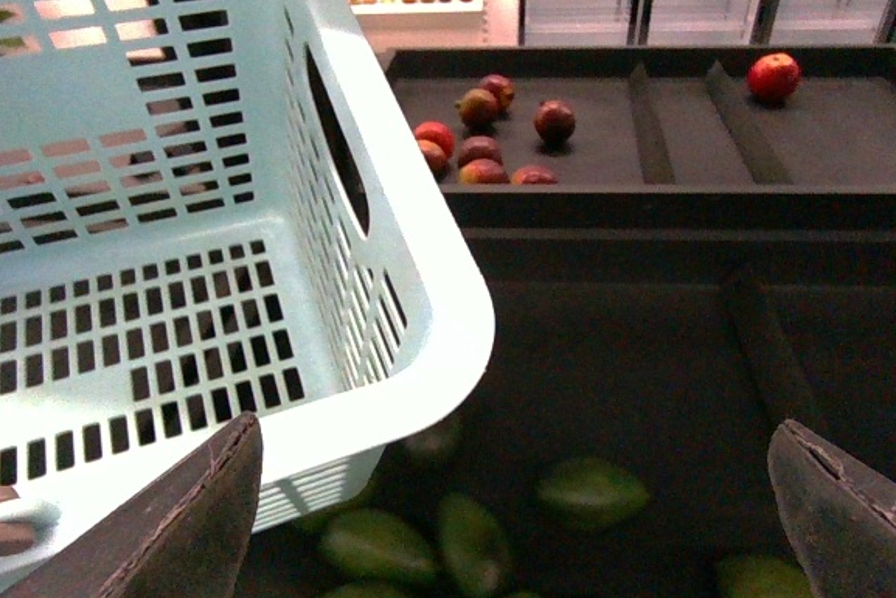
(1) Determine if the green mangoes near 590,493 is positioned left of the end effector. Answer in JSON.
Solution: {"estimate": false}
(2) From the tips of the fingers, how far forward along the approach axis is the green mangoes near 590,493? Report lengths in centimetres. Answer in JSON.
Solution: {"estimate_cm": 27.5}
